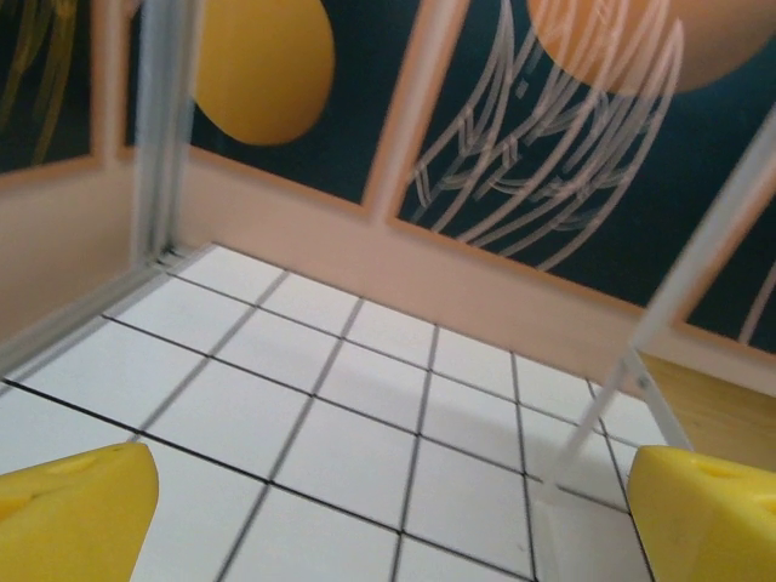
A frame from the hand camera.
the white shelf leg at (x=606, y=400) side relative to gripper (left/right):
right
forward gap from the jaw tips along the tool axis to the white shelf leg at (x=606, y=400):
0.206 meters
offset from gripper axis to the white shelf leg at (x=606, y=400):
0.157 meters right; 0.149 meters down
